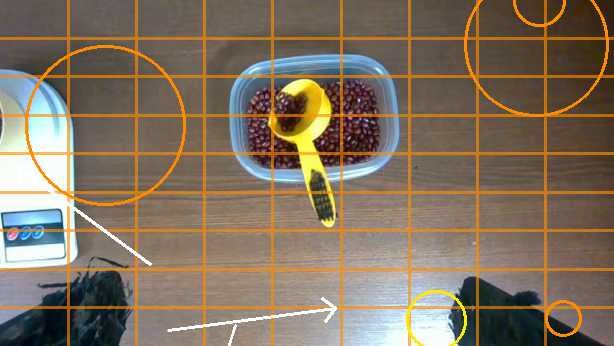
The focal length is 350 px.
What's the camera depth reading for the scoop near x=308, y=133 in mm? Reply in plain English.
The camera is separated from the scoop near x=308, y=133 by 329 mm.
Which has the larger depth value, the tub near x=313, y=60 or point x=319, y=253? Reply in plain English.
When the tub near x=313, y=60 and point x=319, y=253 are compared by camera distance, the farther is point x=319, y=253.
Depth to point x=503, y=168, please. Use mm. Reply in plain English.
Seen from the camera, point x=503, y=168 lies at a depth of 405 mm.
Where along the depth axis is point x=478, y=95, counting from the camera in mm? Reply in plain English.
The photo places point x=478, y=95 at a depth of 412 mm.
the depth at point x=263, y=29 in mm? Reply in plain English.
The distance from the camera to point x=263, y=29 is 414 mm.
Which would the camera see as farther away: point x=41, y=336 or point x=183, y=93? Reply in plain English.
When point x=41, y=336 and point x=183, y=93 are compared by camera distance, the farther is point x=183, y=93.
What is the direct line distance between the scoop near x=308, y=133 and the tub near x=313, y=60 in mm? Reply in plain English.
The segment joining the scoop near x=308, y=133 and the tub near x=313, y=60 has a length of 72 mm.
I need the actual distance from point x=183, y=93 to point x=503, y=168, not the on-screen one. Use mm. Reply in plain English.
The actual distance between point x=183, y=93 and point x=503, y=168 is close to 383 mm.
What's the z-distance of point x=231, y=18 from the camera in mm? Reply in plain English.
In this image, the depth of point x=231, y=18 is roughly 415 mm.
